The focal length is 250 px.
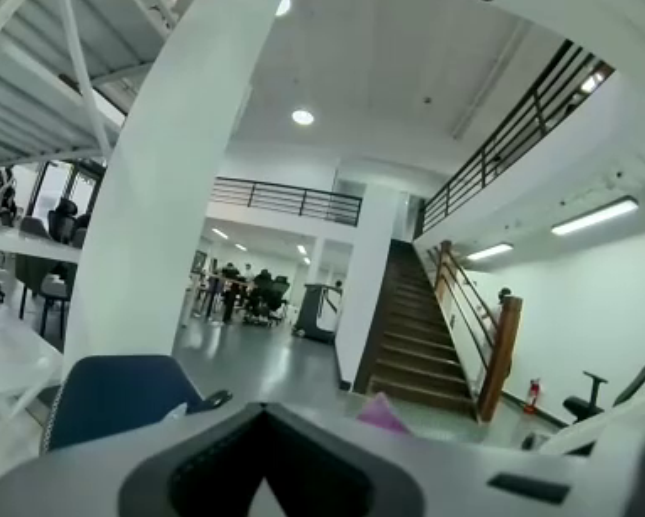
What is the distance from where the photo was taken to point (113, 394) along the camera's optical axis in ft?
1.216

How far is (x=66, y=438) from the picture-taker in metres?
0.243

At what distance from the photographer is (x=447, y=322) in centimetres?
337.3

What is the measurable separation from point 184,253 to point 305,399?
5.056 feet

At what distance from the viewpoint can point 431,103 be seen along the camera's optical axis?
206.88 inches

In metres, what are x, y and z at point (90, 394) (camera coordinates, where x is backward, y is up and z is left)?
(-0.325, -0.271, 0.446)

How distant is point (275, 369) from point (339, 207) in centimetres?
500.4

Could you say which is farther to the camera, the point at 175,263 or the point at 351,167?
the point at 351,167

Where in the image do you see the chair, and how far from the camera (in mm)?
[115, 394], 374 mm

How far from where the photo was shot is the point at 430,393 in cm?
224.3

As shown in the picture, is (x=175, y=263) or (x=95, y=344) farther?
(x=175, y=263)

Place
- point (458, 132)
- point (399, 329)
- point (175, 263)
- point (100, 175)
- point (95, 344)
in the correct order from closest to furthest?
point (95, 344)
point (175, 263)
point (399, 329)
point (100, 175)
point (458, 132)

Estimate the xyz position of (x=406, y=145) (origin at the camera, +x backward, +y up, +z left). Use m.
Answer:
(-6.350, 2.872, -2.215)

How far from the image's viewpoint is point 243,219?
20.576 feet

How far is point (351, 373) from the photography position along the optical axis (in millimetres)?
2221

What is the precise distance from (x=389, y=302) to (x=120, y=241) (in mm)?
2143

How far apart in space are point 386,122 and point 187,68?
6680 mm

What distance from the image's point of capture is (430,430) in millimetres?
1681
